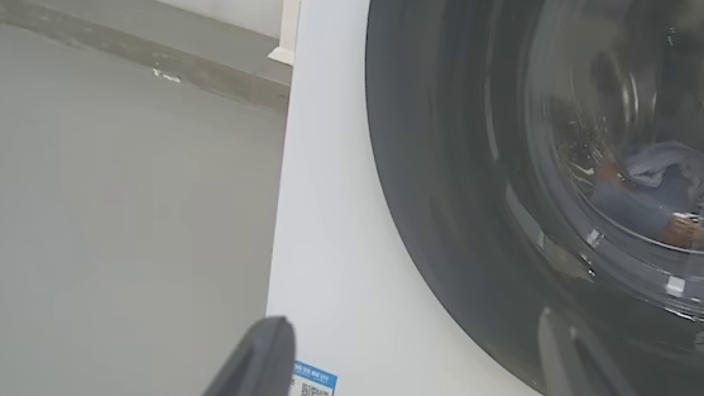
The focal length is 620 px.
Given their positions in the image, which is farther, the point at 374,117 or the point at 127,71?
the point at 127,71

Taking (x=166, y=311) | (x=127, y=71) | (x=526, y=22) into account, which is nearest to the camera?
(x=526, y=22)

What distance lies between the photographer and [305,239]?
0.487 meters

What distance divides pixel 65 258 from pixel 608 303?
2.291 feet

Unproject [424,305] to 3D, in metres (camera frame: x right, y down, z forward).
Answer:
(0.057, 0.085, 0.473)

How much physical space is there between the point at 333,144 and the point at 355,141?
18 mm

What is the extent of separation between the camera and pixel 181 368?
70.0cm

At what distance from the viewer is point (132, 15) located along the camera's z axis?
52.89 inches

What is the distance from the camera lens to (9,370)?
67.3cm

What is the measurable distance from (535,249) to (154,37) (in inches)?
42.52

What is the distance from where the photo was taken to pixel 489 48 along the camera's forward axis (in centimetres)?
37.0

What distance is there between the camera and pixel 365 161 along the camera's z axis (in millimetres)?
434

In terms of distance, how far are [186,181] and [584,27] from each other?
786 mm

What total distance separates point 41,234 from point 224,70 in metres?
0.489

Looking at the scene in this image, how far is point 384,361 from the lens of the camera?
1.690 feet

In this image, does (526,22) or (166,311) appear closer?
(526,22)

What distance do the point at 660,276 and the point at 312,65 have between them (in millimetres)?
280

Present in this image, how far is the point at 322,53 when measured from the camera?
16.28 inches

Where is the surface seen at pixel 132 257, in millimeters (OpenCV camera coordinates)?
(-290, 81, 858)

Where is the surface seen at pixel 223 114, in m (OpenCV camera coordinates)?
(-0.243, -0.158, 1.223)

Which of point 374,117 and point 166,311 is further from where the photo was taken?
point 166,311

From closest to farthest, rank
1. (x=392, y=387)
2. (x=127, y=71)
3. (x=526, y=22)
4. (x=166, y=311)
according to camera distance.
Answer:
(x=526, y=22) < (x=392, y=387) < (x=166, y=311) < (x=127, y=71)

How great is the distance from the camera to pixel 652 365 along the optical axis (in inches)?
15.02
